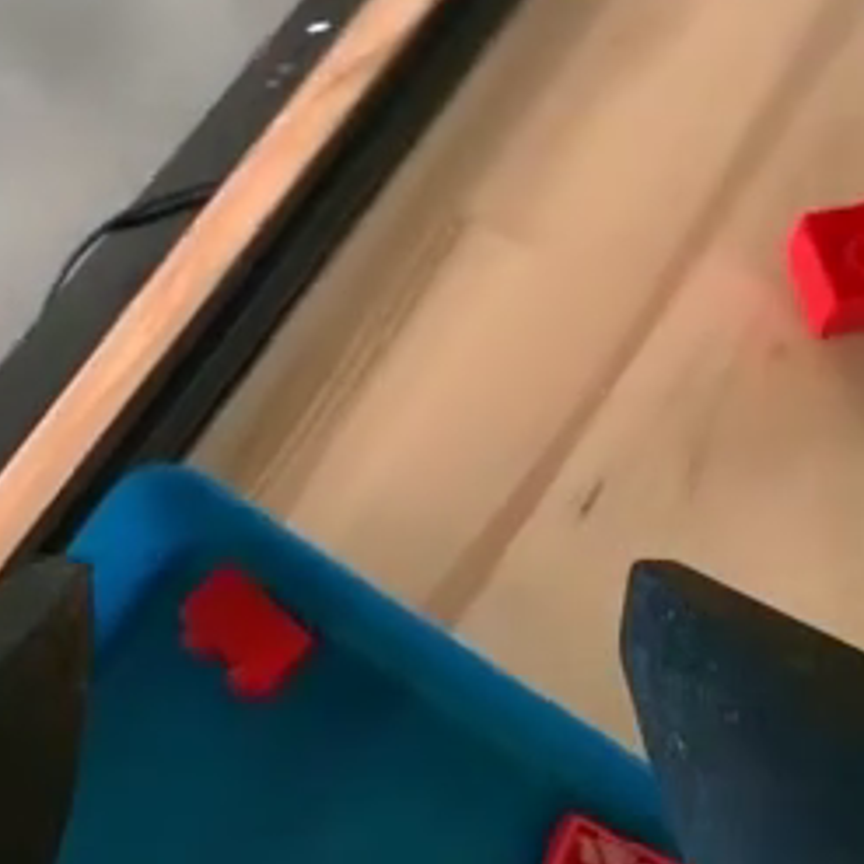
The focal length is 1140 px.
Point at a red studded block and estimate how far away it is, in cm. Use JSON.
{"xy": [243, 631], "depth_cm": 29.4}
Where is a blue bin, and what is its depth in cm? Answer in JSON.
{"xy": [351, 806], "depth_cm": 31.5}
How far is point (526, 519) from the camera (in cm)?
33.5
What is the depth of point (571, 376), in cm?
34.7
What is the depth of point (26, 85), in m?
1.448
